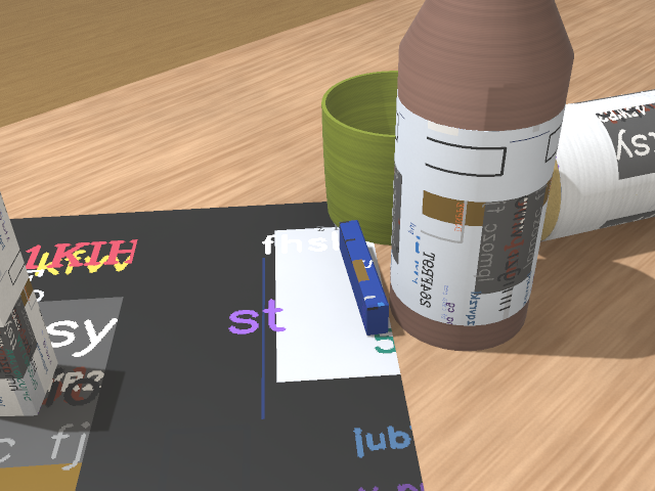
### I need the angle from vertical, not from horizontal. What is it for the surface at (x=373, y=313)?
0 degrees

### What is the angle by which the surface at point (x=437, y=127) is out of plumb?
1 degree

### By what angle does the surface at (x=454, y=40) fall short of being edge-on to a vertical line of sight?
28 degrees

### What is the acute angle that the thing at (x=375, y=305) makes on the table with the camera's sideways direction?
80 degrees

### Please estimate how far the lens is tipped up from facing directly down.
54 degrees

